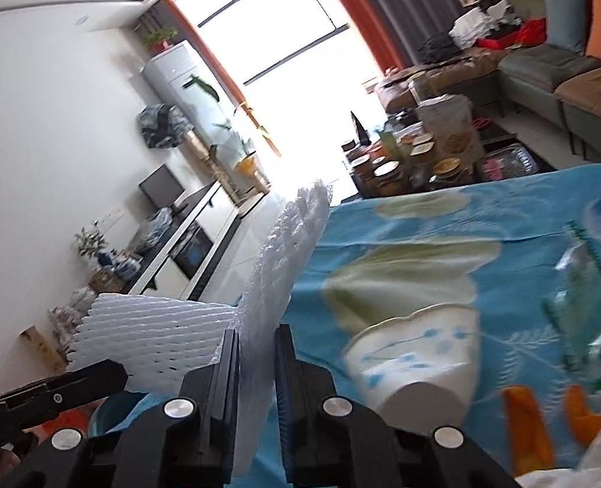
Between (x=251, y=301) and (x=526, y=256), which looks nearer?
(x=251, y=301)

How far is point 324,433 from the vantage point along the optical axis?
71 mm

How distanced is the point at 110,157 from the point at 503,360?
2.75 meters

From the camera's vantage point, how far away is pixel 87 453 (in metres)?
0.06

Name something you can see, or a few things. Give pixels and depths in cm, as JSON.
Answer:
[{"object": "paper cup", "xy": [420, 362], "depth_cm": 16.9}]

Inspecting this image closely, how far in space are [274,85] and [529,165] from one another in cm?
322.7

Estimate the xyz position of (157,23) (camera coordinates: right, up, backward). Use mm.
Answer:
(-1372, 2263, -2989)

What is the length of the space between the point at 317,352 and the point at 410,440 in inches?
8.24

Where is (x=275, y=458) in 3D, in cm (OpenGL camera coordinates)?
(-1.3, -13.9, -20.7)

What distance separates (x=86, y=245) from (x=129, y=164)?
88.8 cm

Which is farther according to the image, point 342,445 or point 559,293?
point 559,293

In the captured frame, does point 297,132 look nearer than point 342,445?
No

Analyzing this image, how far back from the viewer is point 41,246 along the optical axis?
165.5cm

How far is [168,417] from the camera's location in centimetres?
7.2

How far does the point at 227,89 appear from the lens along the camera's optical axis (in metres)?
3.31

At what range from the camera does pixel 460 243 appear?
11.39 inches

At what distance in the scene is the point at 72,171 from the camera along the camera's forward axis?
2011mm

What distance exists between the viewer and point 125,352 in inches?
6.53
